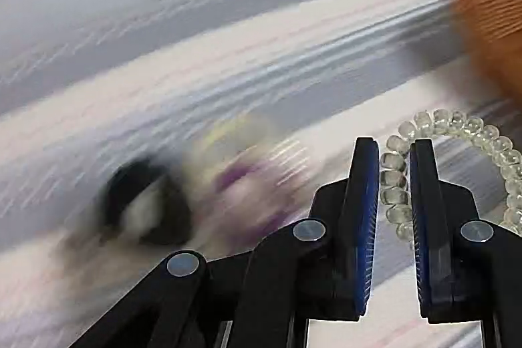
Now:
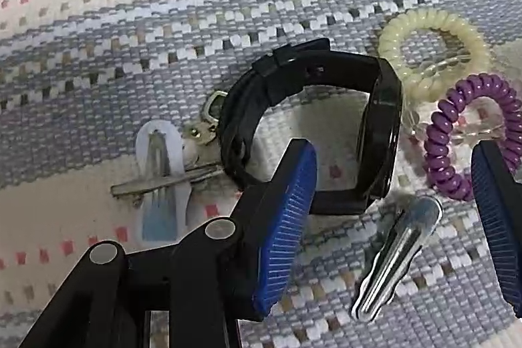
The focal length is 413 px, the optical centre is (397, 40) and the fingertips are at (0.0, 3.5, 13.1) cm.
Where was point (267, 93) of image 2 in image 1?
[113, 199]
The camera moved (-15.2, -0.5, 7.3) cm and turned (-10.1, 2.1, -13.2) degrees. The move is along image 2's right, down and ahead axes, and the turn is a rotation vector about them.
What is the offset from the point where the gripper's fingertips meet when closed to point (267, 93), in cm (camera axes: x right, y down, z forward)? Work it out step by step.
In image 1: (113, 199)
Lens distortion: too large to triangulate
Depth by eye ≈ 15.2 cm
Right of the camera ≈ -5.0 cm
Down from the camera ≈ 2.0 cm
Offset = (right, down, depth) - fingertips = (-5.0, 2.0, 15.2) - (0.0, 3.5, 13.1) = (-5.0, -1.5, 2.1) cm
Is that point where the fingertips would close? no
